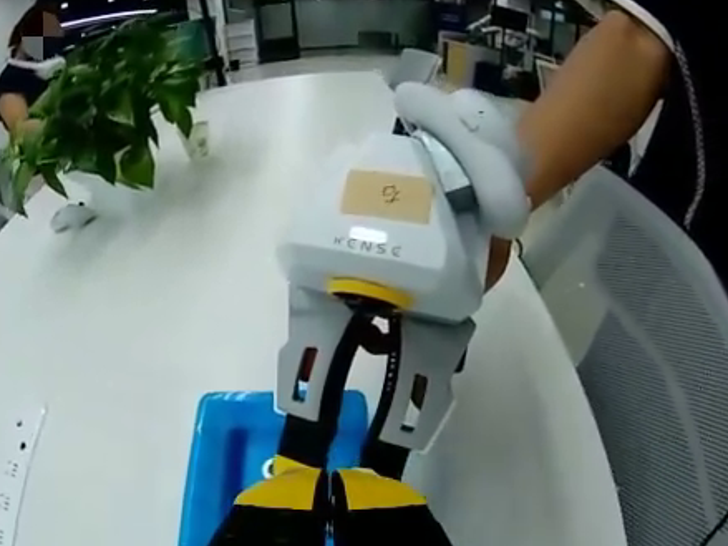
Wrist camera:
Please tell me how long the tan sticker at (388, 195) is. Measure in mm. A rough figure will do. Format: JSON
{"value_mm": 24}
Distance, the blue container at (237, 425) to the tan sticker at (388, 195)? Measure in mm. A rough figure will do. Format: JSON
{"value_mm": 234}
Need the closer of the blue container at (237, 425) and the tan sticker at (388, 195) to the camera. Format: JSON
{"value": "tan sticker"}
